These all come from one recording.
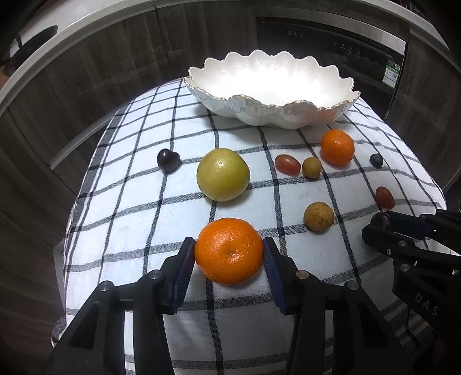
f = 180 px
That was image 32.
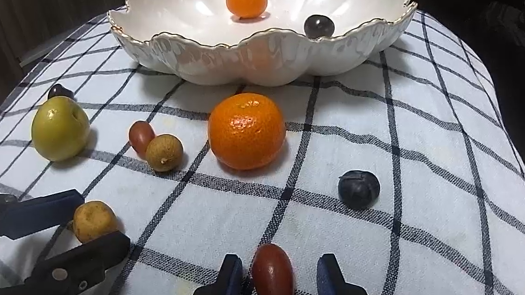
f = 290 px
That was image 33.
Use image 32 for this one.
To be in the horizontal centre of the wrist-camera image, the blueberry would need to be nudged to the left.
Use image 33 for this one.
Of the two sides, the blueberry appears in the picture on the left.
